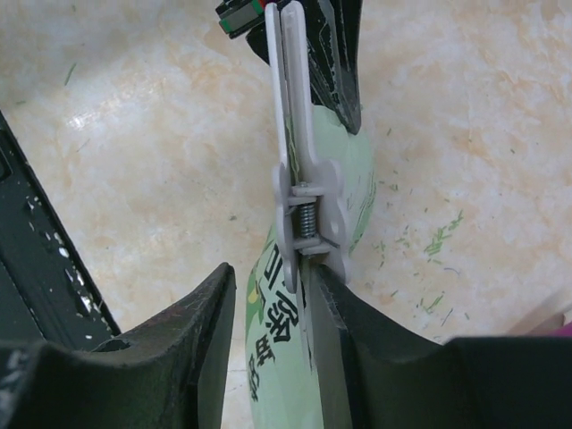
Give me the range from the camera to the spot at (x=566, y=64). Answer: Estimated at 469 millimeters.
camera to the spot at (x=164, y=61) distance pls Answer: It's roughly 426 millimeters from the lens.
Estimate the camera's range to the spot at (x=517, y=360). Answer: The depth is 33 millimeters.
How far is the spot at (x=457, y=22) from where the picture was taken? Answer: About 457 millimeters from the camera.
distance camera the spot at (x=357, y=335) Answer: Approximately 80 millimeters.
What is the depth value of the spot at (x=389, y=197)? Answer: Approximately 447 millimeters.
